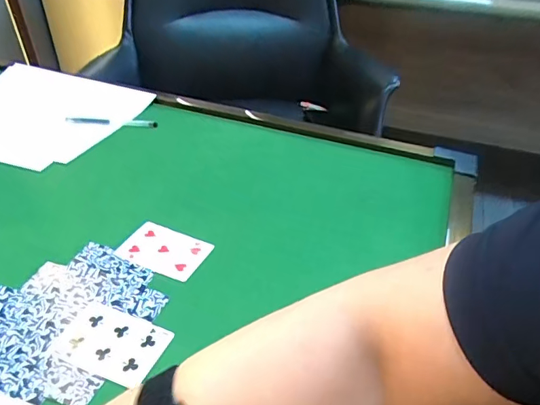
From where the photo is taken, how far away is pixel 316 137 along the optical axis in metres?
0.67

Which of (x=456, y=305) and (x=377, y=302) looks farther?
(x=377, y=302)

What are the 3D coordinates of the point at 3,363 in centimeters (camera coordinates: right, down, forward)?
(-21.3, 12.9, 37.0)

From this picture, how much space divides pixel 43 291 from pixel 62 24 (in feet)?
4.83

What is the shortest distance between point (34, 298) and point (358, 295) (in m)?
0.32

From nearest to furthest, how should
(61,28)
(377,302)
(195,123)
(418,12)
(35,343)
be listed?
(377,302), (35,343), (195,123), (418,12), (61,28)

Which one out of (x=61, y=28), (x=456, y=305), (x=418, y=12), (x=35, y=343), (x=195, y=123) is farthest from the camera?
(x=61, y=28)

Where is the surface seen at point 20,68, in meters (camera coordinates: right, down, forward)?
(-0.431, -0.232, 0.800)

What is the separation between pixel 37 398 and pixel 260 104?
3.551 feet

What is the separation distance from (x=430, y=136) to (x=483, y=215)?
3.745ft

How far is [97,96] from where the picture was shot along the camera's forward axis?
0.76 metres

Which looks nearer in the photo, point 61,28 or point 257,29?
point 257,29

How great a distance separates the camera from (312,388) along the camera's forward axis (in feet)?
0.73

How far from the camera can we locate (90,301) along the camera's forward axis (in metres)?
0.42

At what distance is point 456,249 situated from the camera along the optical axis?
222 mm

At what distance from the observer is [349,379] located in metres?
0.22

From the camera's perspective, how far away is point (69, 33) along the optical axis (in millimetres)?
1645

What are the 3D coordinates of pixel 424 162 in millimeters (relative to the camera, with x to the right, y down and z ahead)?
(223, -58, 642)

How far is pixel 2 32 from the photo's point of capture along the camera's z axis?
133.2 centimetres

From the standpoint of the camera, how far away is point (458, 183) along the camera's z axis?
602 millimetres

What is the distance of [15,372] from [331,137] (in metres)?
0.48

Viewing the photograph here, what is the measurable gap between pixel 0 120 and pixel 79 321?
50.6 cm
